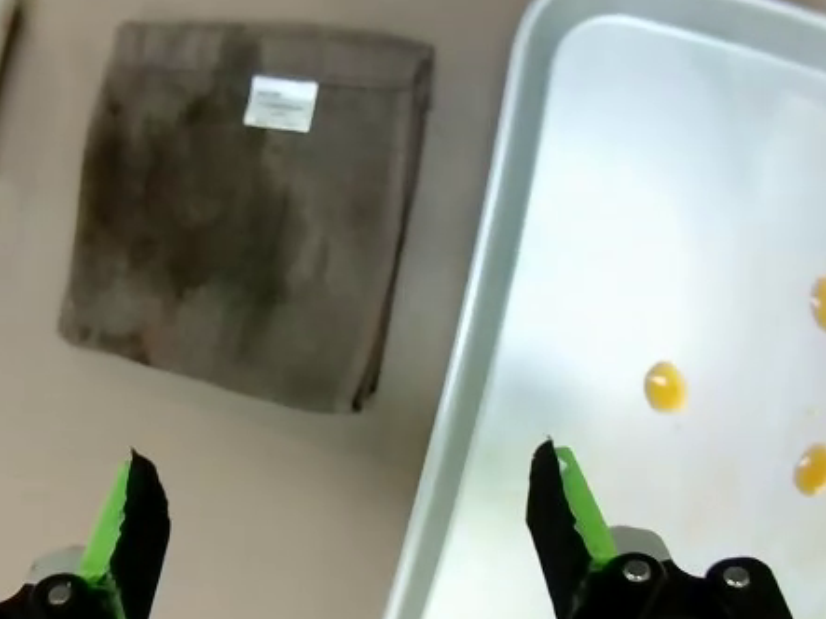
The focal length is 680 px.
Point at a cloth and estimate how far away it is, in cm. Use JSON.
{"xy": [247, 233], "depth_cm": 30.6}
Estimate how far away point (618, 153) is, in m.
0.270
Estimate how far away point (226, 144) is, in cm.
31.0
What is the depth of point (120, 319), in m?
0.320
